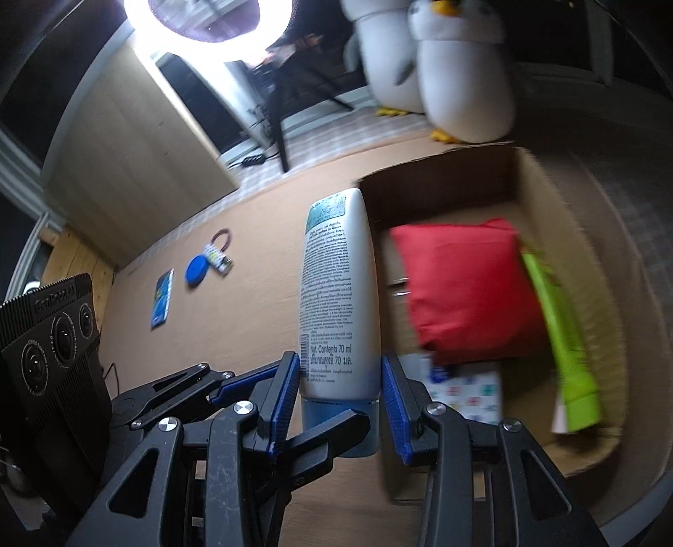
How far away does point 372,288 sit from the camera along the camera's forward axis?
0.394 ft

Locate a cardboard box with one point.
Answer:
[559, 219]

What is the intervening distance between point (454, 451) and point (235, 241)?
39.2cm

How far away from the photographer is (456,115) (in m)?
0.23

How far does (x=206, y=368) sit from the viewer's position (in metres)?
0.14

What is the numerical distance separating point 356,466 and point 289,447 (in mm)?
151

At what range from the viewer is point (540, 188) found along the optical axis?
0.535 feet

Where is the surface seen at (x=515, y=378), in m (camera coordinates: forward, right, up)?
(0.161, 0.139, -0.068)

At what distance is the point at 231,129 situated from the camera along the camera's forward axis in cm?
47.6

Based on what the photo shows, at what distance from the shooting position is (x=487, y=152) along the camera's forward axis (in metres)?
0.19

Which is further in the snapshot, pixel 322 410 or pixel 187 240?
pixel 187 240

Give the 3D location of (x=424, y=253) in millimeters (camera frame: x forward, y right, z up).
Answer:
(184, 64, 28)

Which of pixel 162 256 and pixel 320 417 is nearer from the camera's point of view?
pixel 320 417

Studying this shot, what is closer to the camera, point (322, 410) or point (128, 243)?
point (322, 410)

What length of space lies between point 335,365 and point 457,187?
0.709 ft

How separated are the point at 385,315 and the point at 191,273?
12.92 inches

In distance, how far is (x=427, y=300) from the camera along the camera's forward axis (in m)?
0.17

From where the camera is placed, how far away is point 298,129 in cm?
46.5
